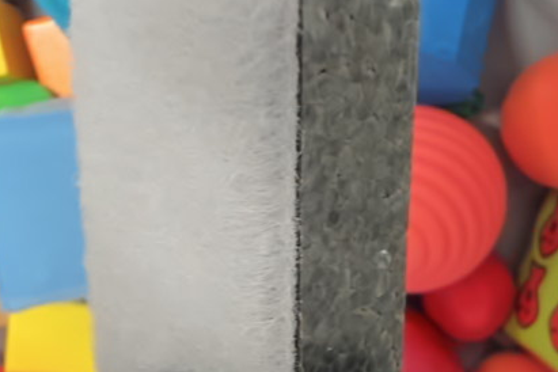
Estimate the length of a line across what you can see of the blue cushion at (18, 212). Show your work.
Physical span: about 7.8 cm
Endpoints: (5, 114), (31, 306)
Apparent span = sqrt((31 - 5)^2 + (306 - 114)^2) = 194 px
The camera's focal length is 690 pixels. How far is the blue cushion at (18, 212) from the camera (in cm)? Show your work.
Distance from the camera = focal length * physical span / apparent span = 690 * 7.8 / 194 = 27.7 cm
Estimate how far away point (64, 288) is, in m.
0.28
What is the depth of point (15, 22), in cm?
30.6
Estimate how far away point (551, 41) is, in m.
0.30
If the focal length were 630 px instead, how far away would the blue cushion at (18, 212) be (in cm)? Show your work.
Distance from the camera = focal length * physical span / apparent span = 630 * 7.8 / 194 = 25.3 cm
